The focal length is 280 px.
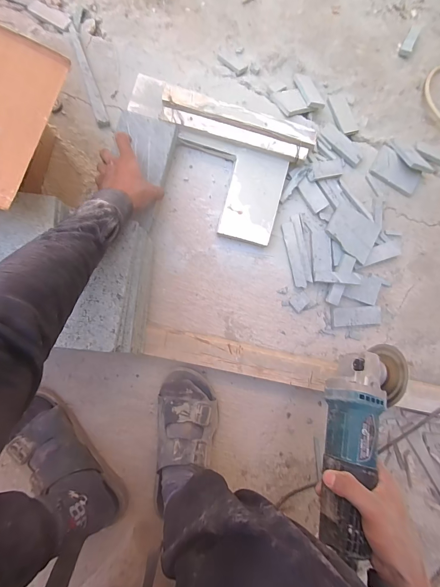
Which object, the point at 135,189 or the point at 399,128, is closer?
the point at 135,189

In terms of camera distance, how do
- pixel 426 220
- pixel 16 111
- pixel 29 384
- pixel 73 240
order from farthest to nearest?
pixel 426 220 → pixel 16 111 → pixel 73 240 → pixel 29 384

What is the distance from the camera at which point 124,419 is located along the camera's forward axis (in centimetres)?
52.0

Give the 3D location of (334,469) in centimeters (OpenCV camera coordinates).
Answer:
(14.2, 21.9, 35.2)

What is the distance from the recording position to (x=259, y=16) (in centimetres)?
64.6

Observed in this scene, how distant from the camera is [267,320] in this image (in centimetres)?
55.7

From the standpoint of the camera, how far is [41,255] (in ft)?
0.862

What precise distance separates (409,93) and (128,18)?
66.2cm

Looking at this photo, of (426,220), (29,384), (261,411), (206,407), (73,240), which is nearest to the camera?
(29,384)

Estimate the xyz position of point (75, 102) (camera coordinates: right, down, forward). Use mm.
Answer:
(-277, -366, 539)

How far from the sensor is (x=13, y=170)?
316 mm

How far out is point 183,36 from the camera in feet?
2.058

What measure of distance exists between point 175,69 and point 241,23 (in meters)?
0.225

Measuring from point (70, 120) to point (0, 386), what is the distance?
540 mm

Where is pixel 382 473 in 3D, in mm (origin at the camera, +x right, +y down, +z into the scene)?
(202, 224, 352)

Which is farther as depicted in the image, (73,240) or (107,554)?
(107,554)

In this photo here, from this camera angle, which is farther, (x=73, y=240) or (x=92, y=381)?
(x=92, y=381)

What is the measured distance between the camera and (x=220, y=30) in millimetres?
636

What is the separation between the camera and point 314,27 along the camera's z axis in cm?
65.6

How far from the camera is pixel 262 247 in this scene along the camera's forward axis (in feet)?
1.825

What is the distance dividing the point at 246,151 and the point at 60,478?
24.68 inches

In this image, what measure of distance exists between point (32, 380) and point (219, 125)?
1.625 ft

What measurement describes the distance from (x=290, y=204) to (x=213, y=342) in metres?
0.312
